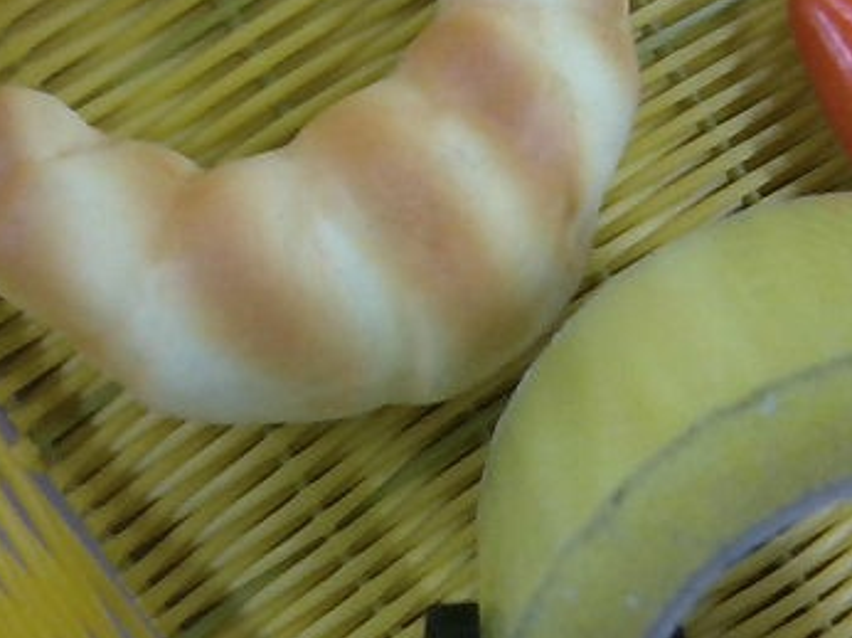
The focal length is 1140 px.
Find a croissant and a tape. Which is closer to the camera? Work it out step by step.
Croissant: pixel (353, 269), depth: about 17.1 cm
Tape: pixel (818, 351), depth: about 11.8 cm
Comparison: 11.8 < 17.1
Answer: tape
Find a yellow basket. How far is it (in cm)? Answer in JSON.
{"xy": [8, 602], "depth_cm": 18.4}
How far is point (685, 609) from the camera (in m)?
0.123
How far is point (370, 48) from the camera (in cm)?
20.9
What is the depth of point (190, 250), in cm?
16.8
